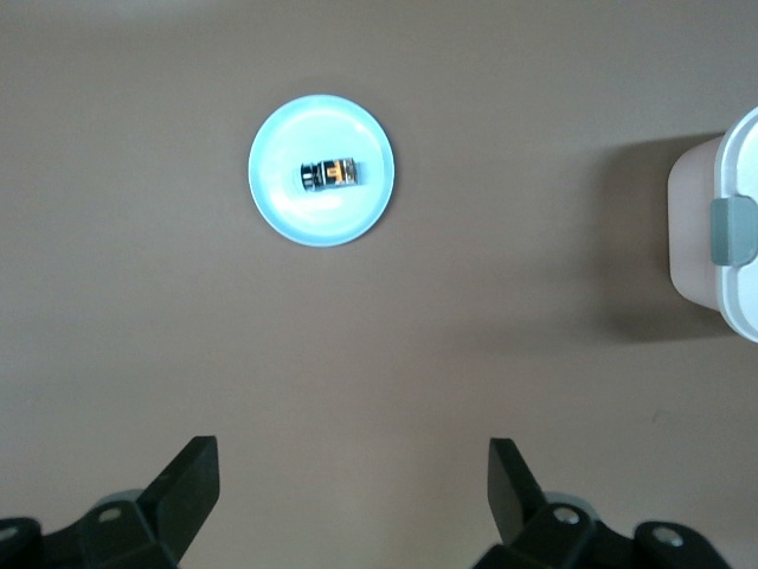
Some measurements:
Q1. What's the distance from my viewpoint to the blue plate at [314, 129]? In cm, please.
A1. 58.2 centimeters

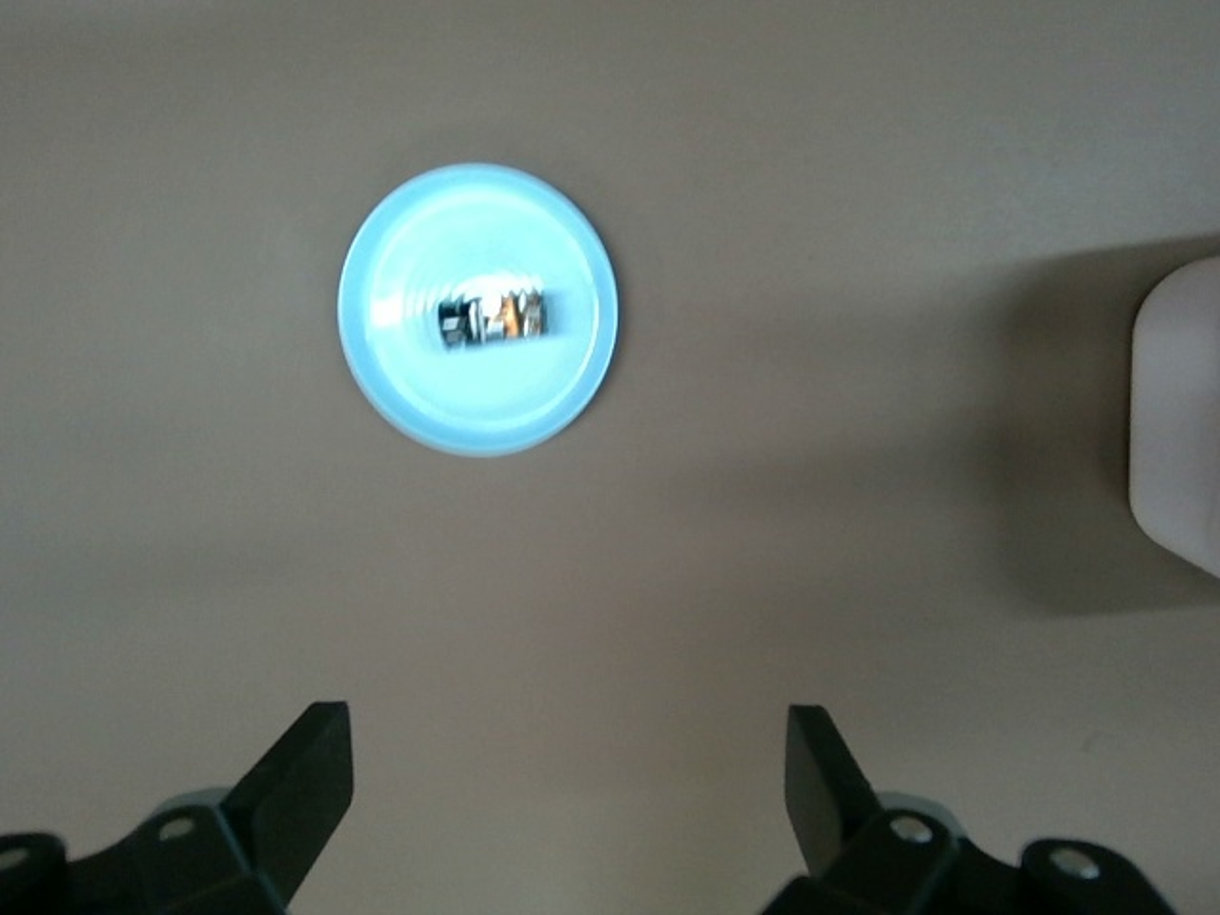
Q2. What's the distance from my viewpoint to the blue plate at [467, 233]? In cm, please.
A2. 48.8 centimeters

